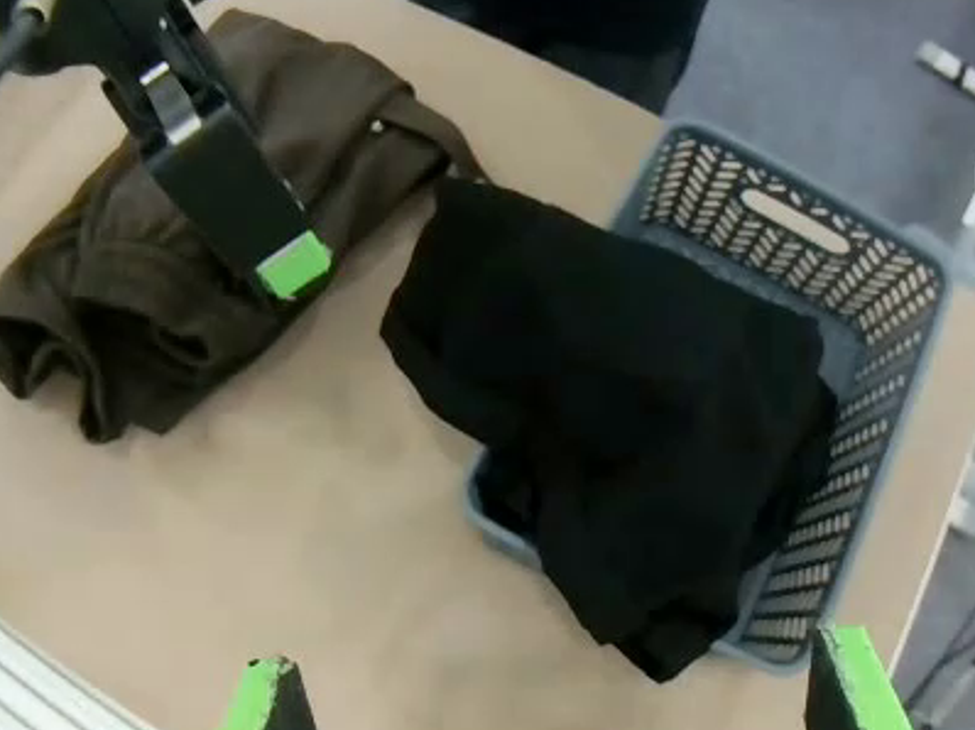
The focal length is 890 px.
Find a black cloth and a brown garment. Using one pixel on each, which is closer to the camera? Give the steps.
Black cloth: pixel (652, 407), depth ~ 43.6 cm
Brown garment: pixel (118, 297), depth ~ 51.2 cm
Compare the depths: 43.6 < 51.2
Closer: black cloth
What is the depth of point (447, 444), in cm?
60.9
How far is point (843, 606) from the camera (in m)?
0.623
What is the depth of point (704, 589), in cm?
44.4
